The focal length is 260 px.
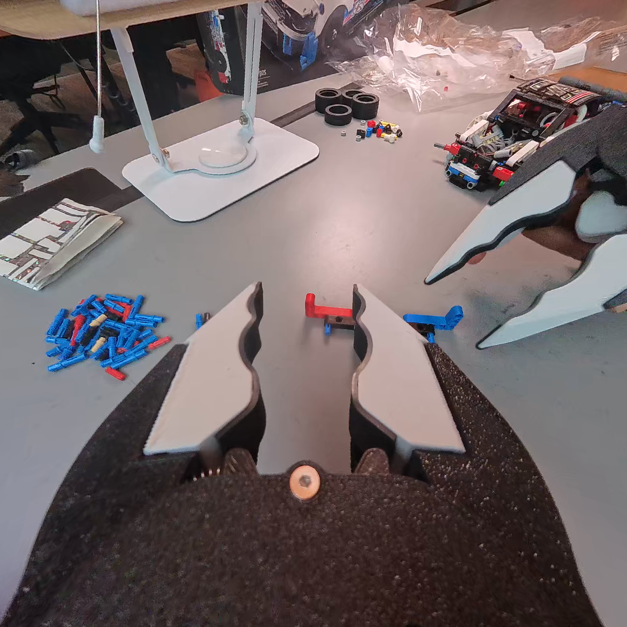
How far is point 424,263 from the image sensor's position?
0.255 meters

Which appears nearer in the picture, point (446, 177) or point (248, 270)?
point (248, 270)

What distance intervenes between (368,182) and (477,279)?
0.180 meters

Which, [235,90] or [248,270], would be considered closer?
[248,270]

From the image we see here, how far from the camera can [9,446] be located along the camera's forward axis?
0.553 feet

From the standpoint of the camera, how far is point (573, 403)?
0.182 meters

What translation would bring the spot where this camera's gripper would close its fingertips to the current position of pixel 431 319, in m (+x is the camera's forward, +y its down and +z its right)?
(0.057, 0.019, 0.094)

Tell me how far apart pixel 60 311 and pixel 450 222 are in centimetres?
38.0

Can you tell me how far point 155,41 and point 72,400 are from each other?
2078 millimetres

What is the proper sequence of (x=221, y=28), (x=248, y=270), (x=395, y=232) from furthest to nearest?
(x=221, y=28), (x=395, y=232), (x=248, y=270)

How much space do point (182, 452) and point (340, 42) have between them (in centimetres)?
71.4

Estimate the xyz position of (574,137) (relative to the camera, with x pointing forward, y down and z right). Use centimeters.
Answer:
(15.5, -10.4, 15.4)

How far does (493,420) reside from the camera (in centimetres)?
6.8

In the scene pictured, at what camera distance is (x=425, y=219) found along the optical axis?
0.951ft

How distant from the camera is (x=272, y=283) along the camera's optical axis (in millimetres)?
242

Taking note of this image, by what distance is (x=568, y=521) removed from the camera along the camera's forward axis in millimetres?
147

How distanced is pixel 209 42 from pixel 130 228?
1.249ft

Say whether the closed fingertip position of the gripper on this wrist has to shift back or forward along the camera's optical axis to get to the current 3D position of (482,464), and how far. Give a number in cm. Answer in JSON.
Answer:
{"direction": "back", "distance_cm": 9.4}

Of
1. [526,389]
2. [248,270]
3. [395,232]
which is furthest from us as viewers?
[395,232]

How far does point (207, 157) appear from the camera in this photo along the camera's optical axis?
33.8 cm

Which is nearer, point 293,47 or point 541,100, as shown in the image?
point 541,100

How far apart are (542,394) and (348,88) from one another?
582mm

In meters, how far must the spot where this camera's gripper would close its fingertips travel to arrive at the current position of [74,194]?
0.357

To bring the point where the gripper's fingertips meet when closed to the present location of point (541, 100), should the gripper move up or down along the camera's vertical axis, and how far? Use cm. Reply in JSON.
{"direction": "up", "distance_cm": 22.6}

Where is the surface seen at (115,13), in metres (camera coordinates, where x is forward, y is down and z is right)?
(0.183, -0.209, -0.138)

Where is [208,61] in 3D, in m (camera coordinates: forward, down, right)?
(0.450, -0.432, -0.179)

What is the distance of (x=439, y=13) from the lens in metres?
0.506
